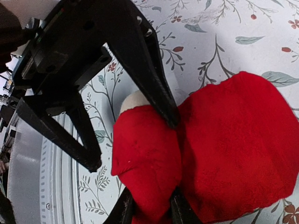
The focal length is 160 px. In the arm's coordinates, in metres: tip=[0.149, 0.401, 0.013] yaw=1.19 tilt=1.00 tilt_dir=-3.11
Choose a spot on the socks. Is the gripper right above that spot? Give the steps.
Socks: pixel (149, 159)
Spot straight below the gripper: (152, 192)
Gap right in the picture ≈ 0.011 m
Gap up in the picture ≈ 0.019 m
Picture right, in the arm's axes = (cos(yaw), sin(yaw)) = (cos(1.19), sin(1.19)) = (0.372, 0.928)
Picture up, in the arm's axes = (-sin(yaw), cos(yaw)) = (-0.928, 0.372)
Move = gap right * picture right + gap up * picture up = 0.011 * (0.372, 0.928) + 0.019 * (-0.928, 0.372) = (-0.014, 0.017) m
Goal = tip + move = (0.149, 0.401) + (-0.014, 0.017) = (0.135, 0.418) m
Distance to move = sqrt((-0.014)^2 + 0.017^2) = 0.022 m
Lined up (within 0.02 m)? 0.022 >= 0.02, so no
